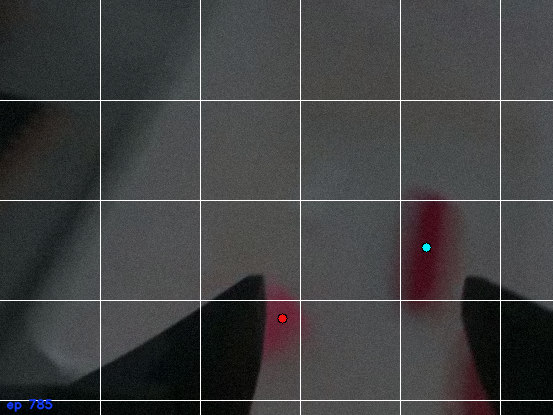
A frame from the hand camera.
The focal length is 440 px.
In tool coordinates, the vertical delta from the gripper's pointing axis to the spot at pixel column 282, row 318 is 8 in down.
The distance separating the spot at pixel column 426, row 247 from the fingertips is 14 in.
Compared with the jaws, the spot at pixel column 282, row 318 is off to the left.
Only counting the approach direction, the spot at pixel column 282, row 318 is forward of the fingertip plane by 12 in.
